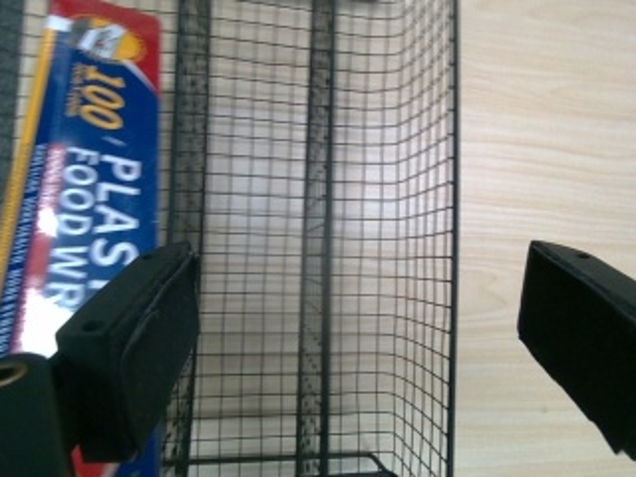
Seen from the camera, point x=464, y=277 lies at a depth of 35 cm.
The scene depth at point x=28, y=311 is 13 cm.
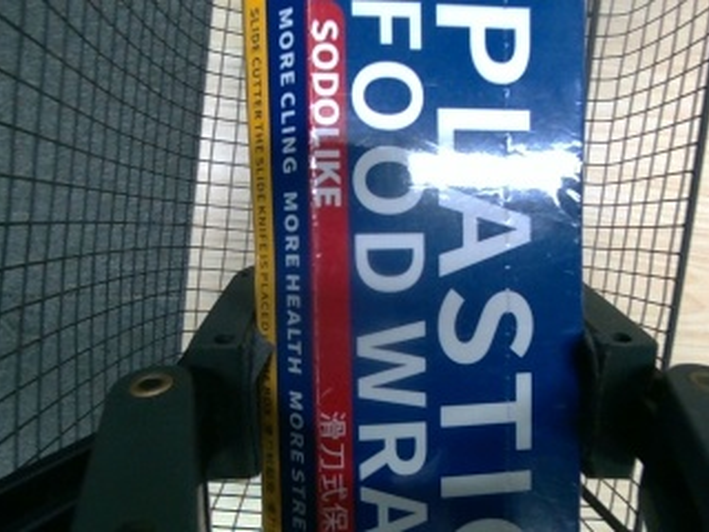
Seen from the camera, point x=563, y=484 lies at a depth of 7 cm.
The scene depth at point x=324, y=322 is 7 cm.
